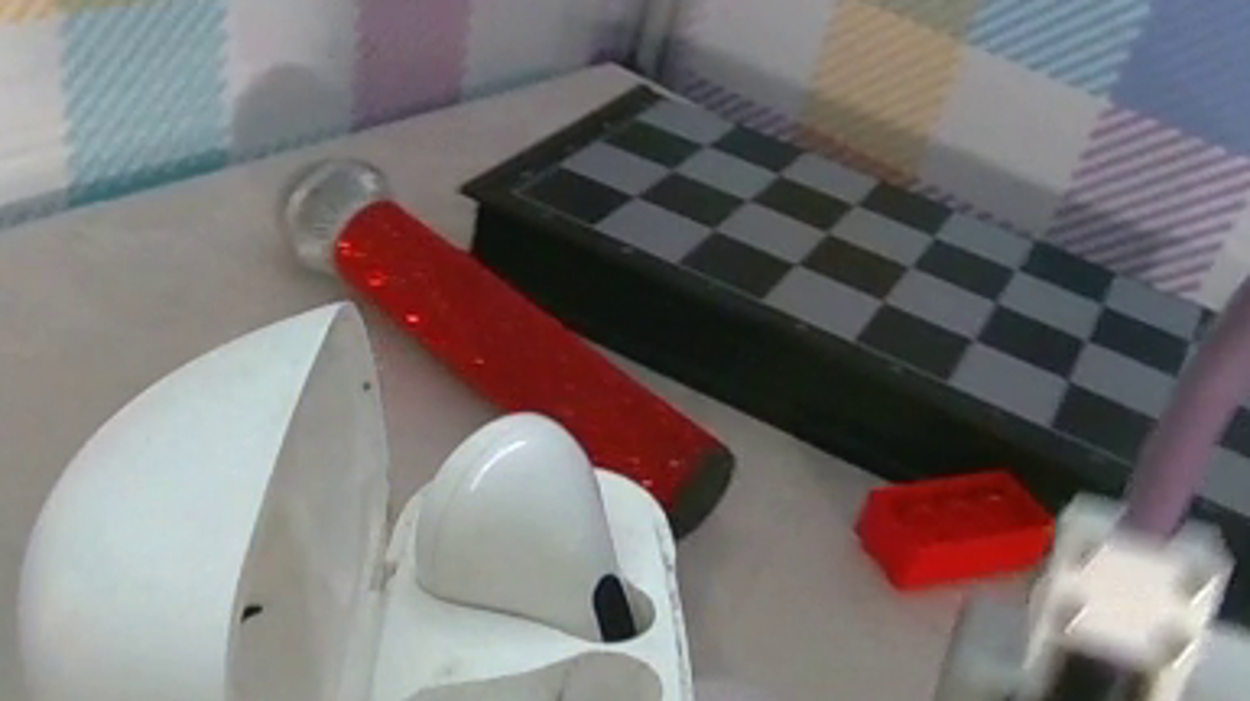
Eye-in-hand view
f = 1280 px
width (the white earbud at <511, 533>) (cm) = 1.3
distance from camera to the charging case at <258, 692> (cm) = 6.3
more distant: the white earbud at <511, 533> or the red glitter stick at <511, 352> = red glitter stick
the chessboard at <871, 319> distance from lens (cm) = 52.2
